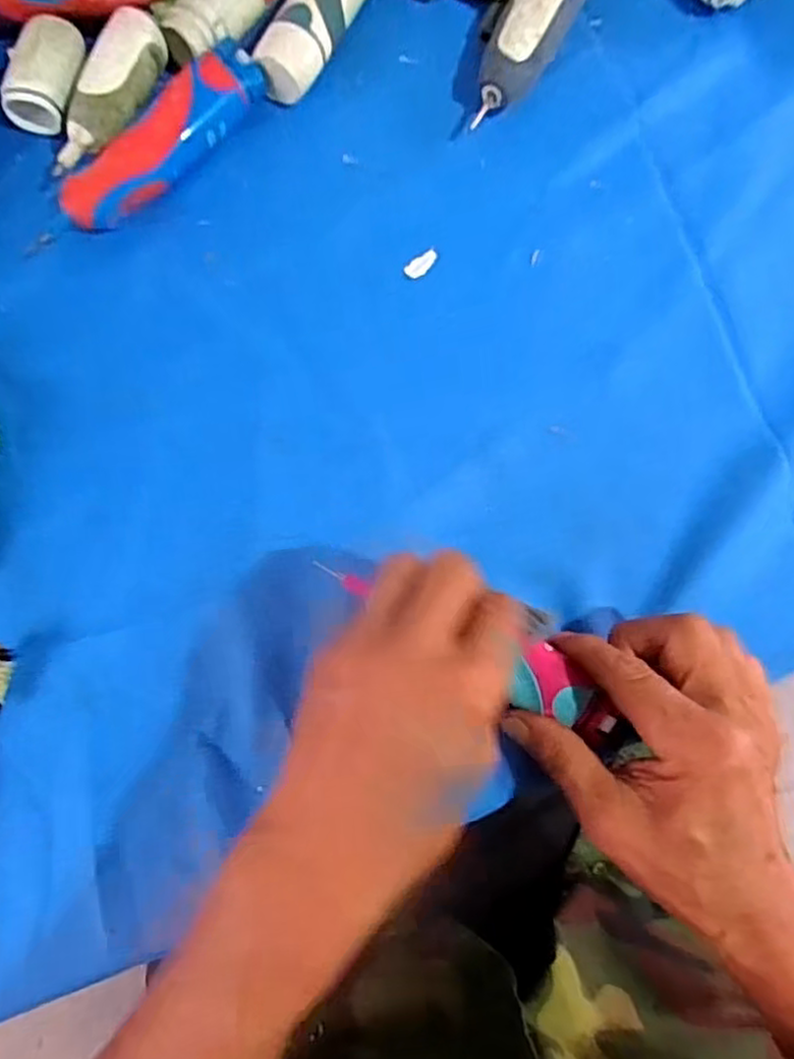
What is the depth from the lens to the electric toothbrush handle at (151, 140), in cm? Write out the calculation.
Edges: (71, 227), (249, 57)
Physical size parallel to the image plane ≈ 13.4 cm
Apparent size = √((249 − 71)² + (227 − 57)²) = 246 px
Focal length ≈ 680 px
Depth = focal length × physical size ÷ apparent size = 680 × 13.4 ÷ 246 = 37.0 cm
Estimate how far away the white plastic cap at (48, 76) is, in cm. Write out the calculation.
Edges: (58, 17), (22, 131)
Physical size parallel to the image plane ≈ 6.7 cm
Apparent size = √((58 − 22)² + (131 − 17)²) = 120 px
Depth = focal length × physical size ÷ apparent size = 680 × 6.7 ÷ 120 = 38.0 cm
